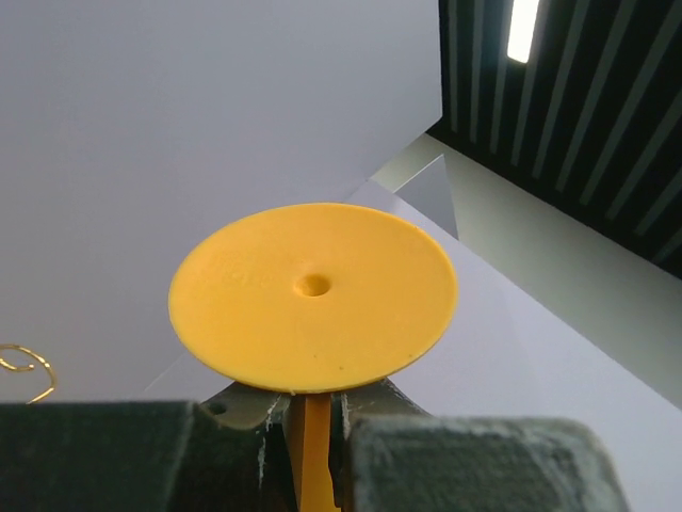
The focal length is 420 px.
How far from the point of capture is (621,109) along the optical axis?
1.791 metres

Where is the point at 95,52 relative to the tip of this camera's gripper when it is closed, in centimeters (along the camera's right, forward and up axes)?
(-32.0, 38.7, 29.5)

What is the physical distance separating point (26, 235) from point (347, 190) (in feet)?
2.246

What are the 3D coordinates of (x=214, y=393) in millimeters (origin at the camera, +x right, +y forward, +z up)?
(-299, 937, -302)

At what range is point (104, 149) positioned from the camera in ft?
2.006

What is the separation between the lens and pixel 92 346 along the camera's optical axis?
0.802 m

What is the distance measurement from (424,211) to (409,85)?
452 mm

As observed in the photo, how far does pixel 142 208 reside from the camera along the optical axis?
0.707 metres

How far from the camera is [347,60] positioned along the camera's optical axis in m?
0.824

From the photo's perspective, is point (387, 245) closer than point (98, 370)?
Yes

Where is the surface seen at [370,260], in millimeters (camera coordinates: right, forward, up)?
(7, 113, 0)

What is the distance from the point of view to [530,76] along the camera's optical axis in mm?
2022

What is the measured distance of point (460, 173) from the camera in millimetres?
2626

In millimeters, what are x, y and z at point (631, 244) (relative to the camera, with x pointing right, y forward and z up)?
(1506, 2167, 79)

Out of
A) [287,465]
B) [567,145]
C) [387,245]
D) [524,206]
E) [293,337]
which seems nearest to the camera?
[287,465]

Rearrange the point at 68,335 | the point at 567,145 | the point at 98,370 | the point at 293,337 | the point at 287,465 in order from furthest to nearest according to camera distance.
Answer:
1. the point at 567,145
2. the point at 98,370
3. the point at 68,335
4. the point at 293,337
5. the point at 287,465

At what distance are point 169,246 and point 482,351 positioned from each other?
659 mm

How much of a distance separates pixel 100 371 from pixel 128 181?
1.431 feet

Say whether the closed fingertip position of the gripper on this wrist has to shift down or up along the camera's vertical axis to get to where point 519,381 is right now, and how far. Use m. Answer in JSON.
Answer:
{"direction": "down", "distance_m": 0.215}

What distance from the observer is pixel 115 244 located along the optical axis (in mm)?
713

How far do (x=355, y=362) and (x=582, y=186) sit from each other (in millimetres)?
2528

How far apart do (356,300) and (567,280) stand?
2335 millimetres

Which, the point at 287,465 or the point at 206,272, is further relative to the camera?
the point at 206,272

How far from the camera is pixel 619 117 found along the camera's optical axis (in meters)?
1.813

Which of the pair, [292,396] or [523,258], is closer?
[292,396]

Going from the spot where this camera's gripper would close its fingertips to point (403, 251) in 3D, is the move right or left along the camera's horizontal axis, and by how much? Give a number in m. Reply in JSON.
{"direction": "right", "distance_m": 0.024}

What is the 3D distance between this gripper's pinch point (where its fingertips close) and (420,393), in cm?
75.3
